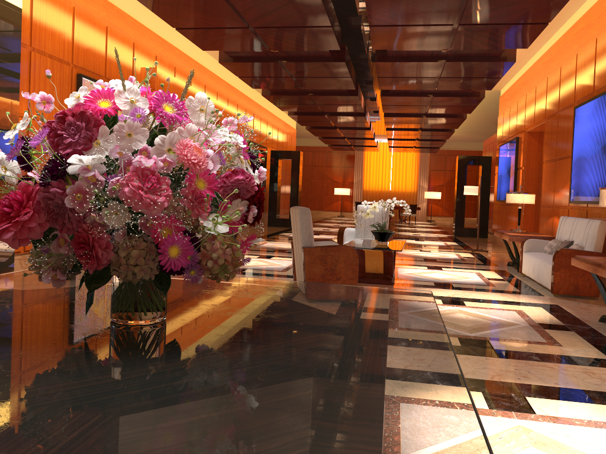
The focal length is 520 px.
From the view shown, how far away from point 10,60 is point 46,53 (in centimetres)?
74

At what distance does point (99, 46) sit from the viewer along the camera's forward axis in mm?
7504

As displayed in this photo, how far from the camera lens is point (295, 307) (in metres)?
1.60

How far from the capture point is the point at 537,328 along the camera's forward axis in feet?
15.2

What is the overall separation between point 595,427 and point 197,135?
8.26ft

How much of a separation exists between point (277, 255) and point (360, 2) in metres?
4.41

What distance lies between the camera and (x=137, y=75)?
861cm

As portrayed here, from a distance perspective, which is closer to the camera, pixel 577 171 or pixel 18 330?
pixel 18 330

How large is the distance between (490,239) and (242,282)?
1465cm

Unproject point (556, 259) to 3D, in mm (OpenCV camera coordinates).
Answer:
(2992, 635, 6187)

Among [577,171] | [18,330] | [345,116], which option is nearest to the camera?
[18,330]

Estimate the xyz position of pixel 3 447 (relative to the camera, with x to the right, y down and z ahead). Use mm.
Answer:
(-391, 315, 683)

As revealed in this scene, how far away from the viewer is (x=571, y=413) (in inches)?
109

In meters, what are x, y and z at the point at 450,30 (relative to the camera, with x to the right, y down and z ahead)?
(1.89, -2.26, 6.73)

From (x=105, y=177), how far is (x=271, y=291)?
32.4 inches

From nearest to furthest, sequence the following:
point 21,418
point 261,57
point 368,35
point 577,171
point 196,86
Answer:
point 21,418 → point 577,171 → point 261,57 → point 368,35 → point 196,86

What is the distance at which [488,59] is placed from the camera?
26.8ft

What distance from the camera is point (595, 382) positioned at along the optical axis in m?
3.27

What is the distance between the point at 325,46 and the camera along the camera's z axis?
7.70 meters

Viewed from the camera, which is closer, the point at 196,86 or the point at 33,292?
the point at 33,292

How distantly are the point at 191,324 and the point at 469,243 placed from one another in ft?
43.0

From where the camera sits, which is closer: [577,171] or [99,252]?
[99,252]

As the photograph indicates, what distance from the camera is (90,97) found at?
1.14 metres
